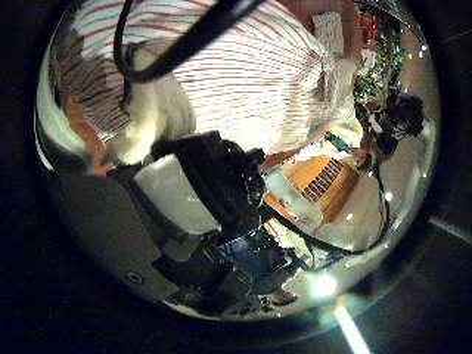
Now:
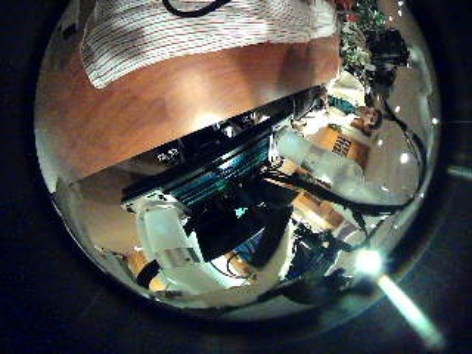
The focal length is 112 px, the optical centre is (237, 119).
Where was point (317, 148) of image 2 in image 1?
[295, 192]
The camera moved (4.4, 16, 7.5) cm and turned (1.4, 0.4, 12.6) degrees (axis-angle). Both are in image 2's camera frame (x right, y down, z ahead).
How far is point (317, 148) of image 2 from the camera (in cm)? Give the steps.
In image 1: (295, 192)
Lens distortion: too large to triangulate
Depth ~ 28.6 cm
